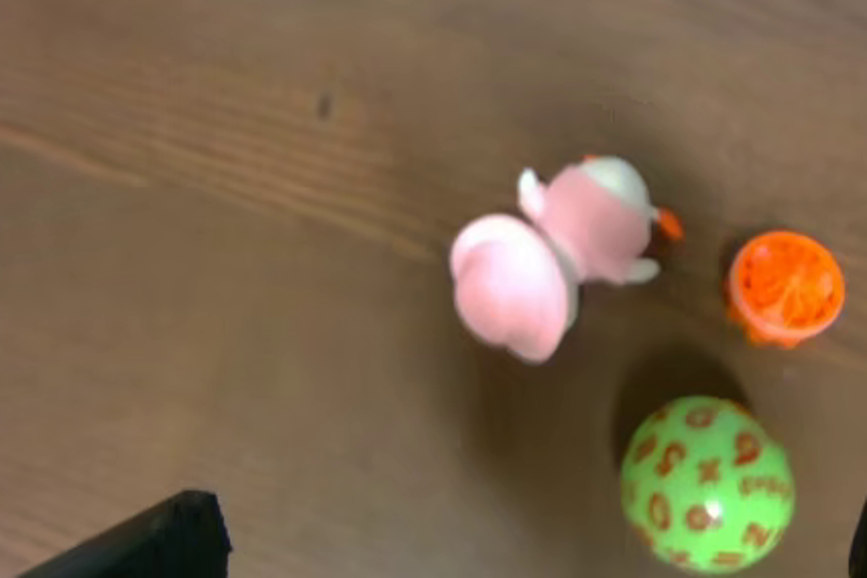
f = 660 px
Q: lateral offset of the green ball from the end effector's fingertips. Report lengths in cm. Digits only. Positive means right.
+6.5
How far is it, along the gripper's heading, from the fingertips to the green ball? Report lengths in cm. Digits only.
11.3
